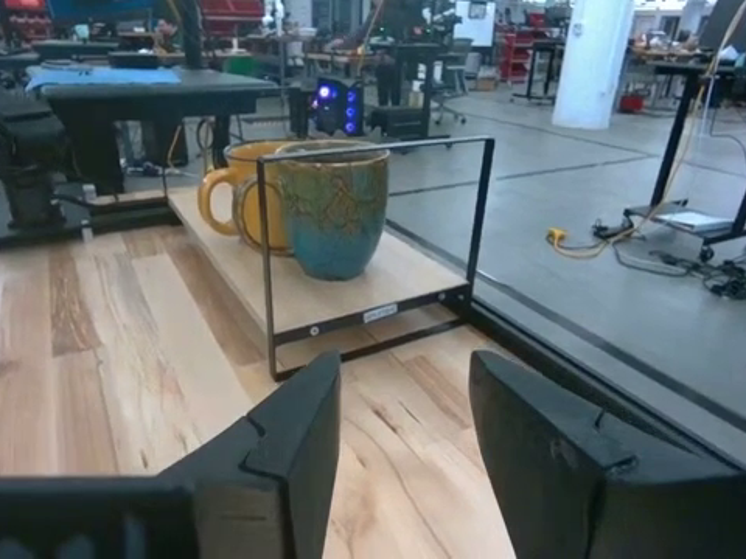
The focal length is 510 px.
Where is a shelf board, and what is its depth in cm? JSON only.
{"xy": [403, 277], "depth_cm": 49.0}
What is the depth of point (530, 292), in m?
2.495
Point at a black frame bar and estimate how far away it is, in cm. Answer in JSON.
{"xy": [454, 297], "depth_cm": 50.6}
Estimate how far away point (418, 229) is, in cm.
318.0
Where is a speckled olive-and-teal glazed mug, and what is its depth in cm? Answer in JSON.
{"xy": [333, 185], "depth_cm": 41.8}
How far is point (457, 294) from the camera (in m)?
0.483
